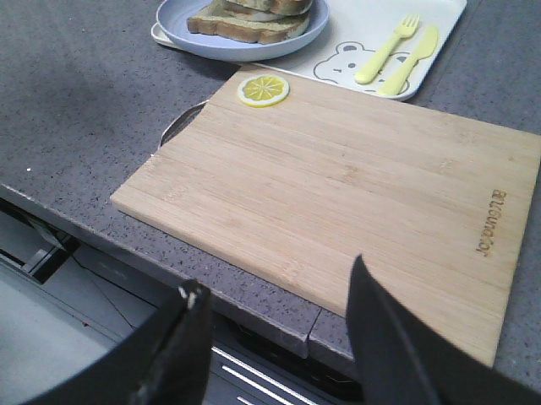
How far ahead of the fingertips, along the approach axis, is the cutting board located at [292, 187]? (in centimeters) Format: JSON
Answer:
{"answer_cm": 25.3}
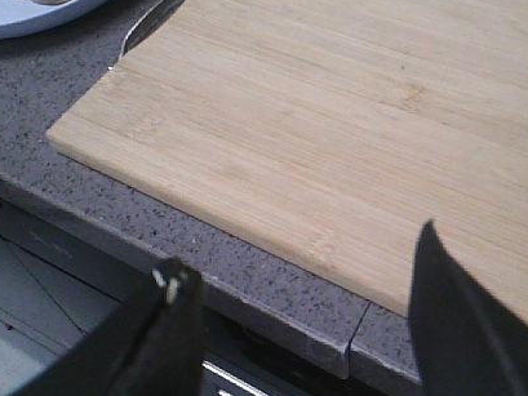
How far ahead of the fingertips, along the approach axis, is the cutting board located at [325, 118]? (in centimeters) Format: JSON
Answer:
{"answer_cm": 25.2}
